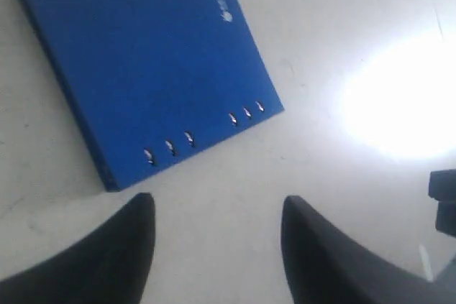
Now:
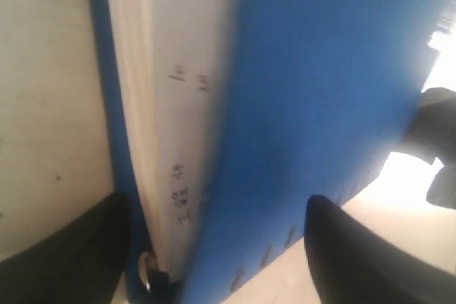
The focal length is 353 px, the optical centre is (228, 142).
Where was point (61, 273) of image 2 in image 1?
on the gripper
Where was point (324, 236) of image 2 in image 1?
on the gripper
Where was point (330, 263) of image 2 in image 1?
on the gripper
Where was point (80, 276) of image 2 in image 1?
on the gripper
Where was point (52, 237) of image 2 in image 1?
on the gripper
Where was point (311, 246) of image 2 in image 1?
on the gripper
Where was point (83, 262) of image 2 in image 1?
on the gripper
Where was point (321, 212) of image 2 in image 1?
on the gripper
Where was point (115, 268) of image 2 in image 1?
on the gripper
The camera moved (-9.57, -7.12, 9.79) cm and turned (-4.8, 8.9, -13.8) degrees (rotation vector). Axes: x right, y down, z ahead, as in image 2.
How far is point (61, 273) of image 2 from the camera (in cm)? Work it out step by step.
In image 1: it moves with the camera, so can't triangulate
Estimated depth ≈ 6.9 cm
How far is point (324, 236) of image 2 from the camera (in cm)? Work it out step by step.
In image 1: it moves with the camera, so can't triangulate
Estimated depth ≈ 10.5 cm
